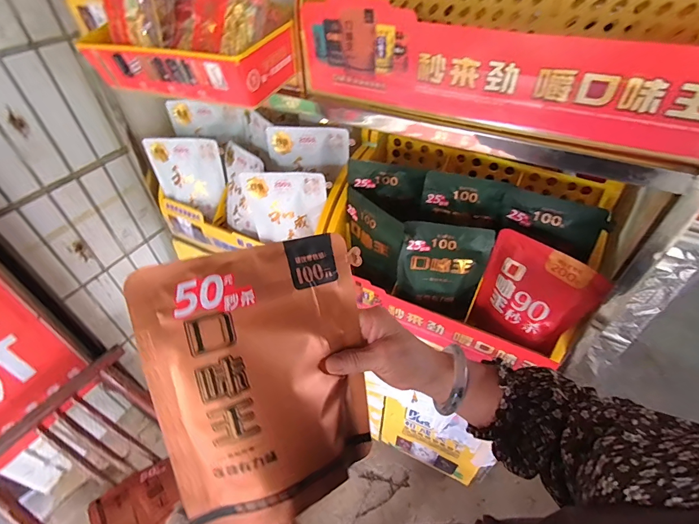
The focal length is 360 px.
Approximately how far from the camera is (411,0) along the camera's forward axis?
48.1 centimetres

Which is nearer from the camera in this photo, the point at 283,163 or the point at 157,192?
the point at 283,163

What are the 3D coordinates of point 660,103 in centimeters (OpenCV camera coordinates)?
(29.8, -15.2, 34.6)

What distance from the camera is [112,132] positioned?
2.808 ft

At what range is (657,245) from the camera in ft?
1.395

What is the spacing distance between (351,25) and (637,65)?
0.996 ft

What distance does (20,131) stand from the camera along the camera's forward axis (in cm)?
71.2

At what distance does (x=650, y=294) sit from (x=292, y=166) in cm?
78.4

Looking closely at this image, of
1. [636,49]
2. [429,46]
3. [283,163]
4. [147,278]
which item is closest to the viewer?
[147,278]

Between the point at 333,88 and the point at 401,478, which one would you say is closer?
the point at 333,88

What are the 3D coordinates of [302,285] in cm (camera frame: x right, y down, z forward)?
(-3.9, 2.0, 29.9)

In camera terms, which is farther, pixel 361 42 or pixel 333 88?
pixel 333 88

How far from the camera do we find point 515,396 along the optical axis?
1.086 ft

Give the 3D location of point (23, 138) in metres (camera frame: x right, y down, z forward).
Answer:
(-0.649, -0.247, 0.720)

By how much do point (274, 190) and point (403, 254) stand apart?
0.946 ft

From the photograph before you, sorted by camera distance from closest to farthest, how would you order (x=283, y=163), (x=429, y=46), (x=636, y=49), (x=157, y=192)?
(x=636, y=49) → (x=429, y=46) → (x=283, y=163) → (x=157, y=192)

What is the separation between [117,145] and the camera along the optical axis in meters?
0.876

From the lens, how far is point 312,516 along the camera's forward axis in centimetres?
104.8

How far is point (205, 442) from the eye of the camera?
10.45 inches

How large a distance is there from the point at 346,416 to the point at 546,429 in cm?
17.7

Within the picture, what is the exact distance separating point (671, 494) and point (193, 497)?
0.294 metres

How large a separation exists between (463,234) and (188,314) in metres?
0.479

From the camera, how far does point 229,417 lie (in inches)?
10.52
